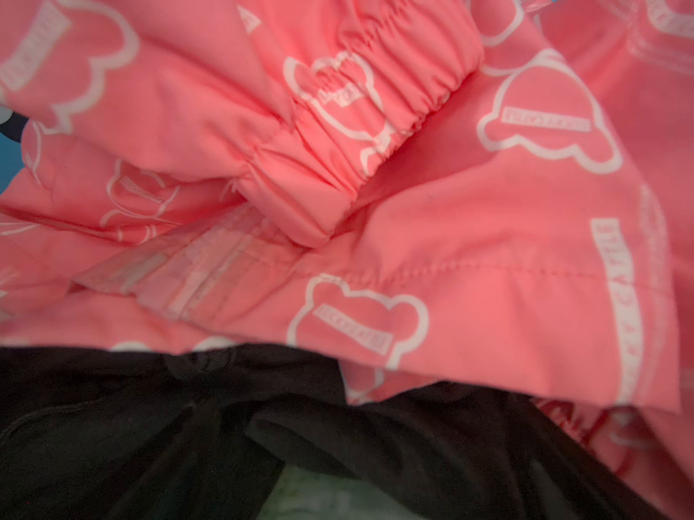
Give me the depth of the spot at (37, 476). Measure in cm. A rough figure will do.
13 cm
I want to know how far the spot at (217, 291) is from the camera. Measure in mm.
72 mm
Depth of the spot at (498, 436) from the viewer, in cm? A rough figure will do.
11 cm
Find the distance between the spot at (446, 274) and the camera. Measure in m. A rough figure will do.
0.07 m
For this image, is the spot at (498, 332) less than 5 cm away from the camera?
No
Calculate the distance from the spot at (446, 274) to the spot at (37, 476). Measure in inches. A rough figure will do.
7 in
